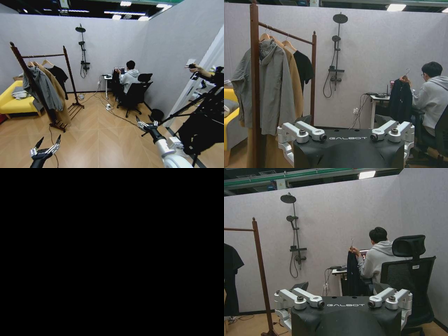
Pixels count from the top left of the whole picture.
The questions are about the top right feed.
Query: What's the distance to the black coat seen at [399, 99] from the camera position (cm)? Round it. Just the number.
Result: 170
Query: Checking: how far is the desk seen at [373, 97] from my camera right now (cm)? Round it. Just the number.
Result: 210
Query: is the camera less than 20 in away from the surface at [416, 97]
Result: No.
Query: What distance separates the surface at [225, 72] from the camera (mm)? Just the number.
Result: 2452
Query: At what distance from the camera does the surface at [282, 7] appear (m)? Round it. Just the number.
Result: 2.37
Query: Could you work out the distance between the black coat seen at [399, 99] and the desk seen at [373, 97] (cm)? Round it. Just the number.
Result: 46
